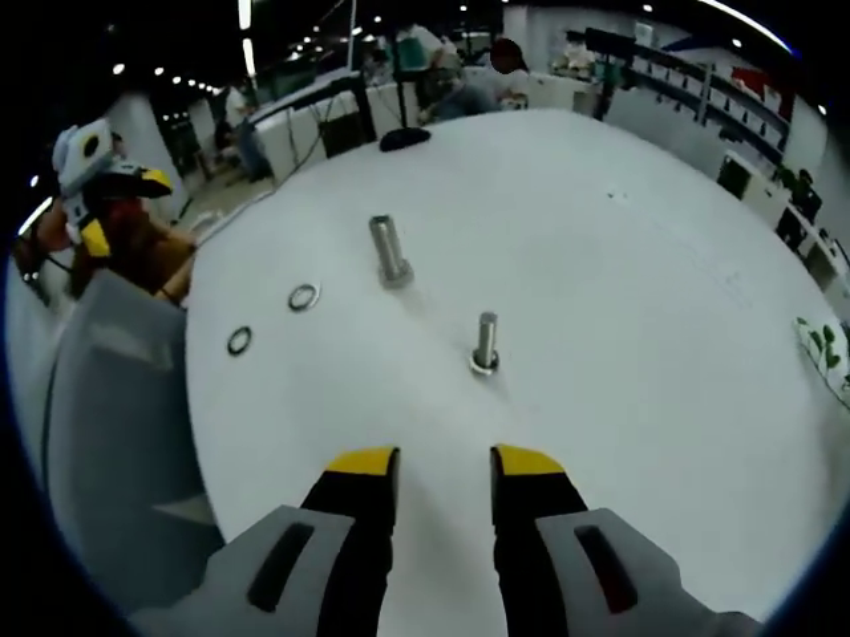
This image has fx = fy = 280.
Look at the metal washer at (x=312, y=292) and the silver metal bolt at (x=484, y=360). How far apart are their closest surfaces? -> 15.6 centimetres
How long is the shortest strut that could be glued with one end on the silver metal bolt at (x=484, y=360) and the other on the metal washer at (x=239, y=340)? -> 20.8 centimetres
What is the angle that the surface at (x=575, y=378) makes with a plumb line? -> 90°
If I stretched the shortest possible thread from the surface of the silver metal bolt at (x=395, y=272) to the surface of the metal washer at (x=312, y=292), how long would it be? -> 6.0 centimetres
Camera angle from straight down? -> 38°
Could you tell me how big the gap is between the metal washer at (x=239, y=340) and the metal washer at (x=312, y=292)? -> 4.8 centimetres
